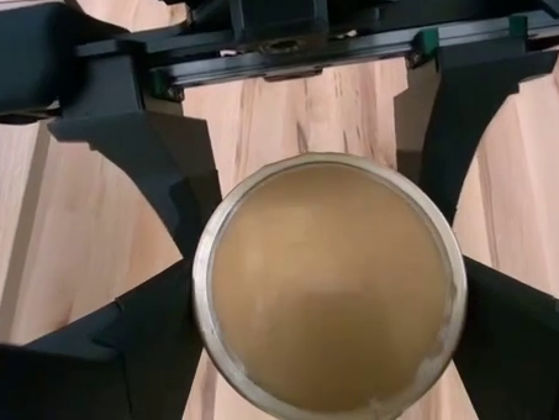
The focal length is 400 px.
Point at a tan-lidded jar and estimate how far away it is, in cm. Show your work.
Location: (331, 284)
Edge pixels: (194, 286), (465, 286)
Apparent size = 465 - 194 = 271 px
Actual size ≈ 5.8 cm
Depth = focal length * actual size / apparent size = 400 * 5.8 / 271 = 8.6 cm
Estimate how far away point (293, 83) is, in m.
0.409
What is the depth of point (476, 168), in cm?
36.2
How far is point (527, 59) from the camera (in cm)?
9.6
